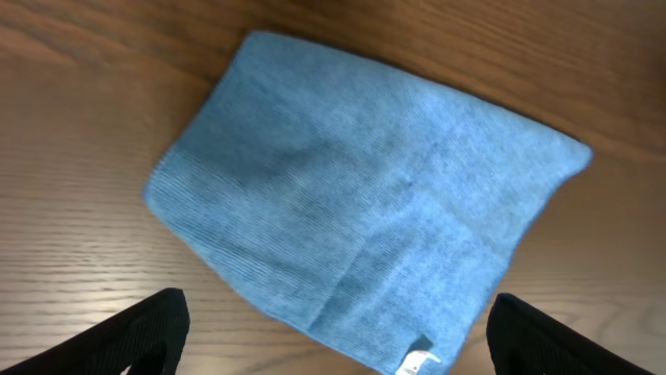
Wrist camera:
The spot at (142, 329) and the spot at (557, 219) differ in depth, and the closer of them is the spot at (142, 329).
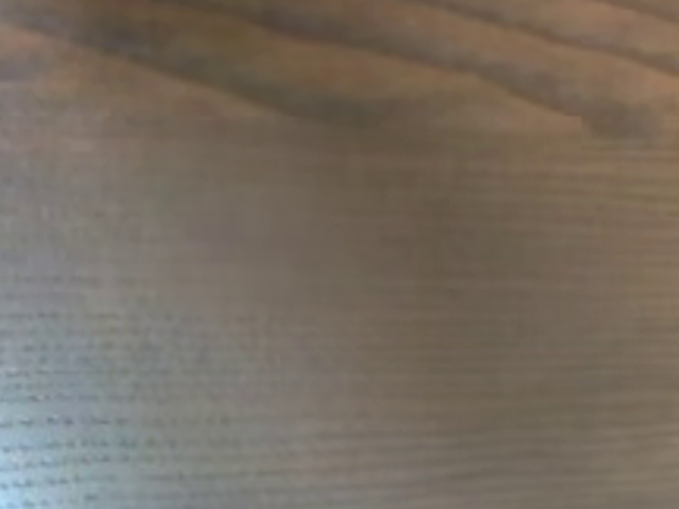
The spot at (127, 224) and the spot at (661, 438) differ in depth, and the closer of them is the spot at (127, 224).
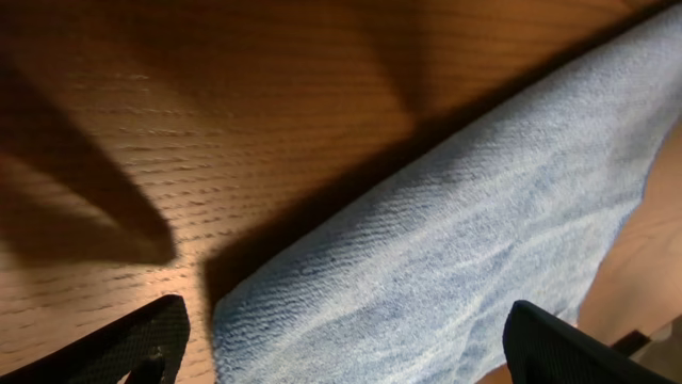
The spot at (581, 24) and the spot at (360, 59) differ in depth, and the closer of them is the spot at (360, 59).
